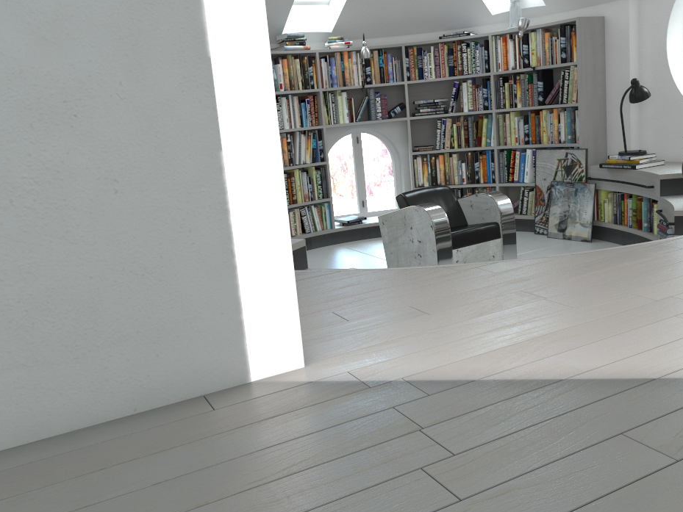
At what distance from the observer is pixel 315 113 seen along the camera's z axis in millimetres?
6815

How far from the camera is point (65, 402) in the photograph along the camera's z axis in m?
1.59

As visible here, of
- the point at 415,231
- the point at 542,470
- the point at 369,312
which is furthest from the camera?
the point at 415,231

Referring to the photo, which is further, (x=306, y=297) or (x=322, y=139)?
(x=322, y=139)

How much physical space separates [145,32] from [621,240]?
524cm

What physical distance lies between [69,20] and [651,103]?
18.6 ft

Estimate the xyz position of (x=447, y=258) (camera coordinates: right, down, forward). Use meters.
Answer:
(0.78, 0.02, 4.83)

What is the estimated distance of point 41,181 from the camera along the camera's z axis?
1488 millimetres

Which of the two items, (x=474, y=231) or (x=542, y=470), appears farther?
(x=474, y=231)

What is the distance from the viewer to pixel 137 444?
1509 millimetres

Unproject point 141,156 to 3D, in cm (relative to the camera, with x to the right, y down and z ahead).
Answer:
(-49, -24, 158)

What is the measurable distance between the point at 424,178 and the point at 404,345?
5321 mm

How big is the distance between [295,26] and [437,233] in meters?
3.19

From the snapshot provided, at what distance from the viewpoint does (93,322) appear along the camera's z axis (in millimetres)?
1589

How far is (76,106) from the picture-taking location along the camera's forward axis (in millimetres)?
1495

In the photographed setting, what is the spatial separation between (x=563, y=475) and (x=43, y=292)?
1.19m

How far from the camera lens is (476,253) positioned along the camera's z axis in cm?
498

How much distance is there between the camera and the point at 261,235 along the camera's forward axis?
1747mm

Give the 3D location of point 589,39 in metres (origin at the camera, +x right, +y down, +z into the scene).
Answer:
(2.29, -2.00, 5.94)

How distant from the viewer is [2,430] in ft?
5.04

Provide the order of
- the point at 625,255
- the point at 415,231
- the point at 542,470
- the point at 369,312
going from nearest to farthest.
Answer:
the point at 542,470, the point at 369,312, the point at 625,255, the point at 415,231

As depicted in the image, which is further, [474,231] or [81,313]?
[474,231]

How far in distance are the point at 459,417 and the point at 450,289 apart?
1052 millimetres
